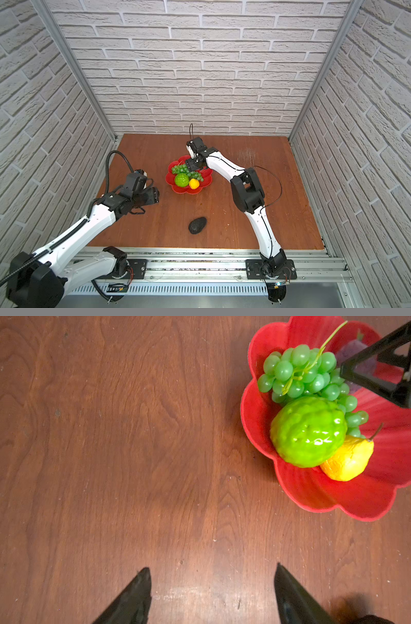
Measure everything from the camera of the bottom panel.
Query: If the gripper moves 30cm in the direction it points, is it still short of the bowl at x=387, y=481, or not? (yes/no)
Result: no
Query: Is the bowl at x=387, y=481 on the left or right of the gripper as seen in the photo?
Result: right
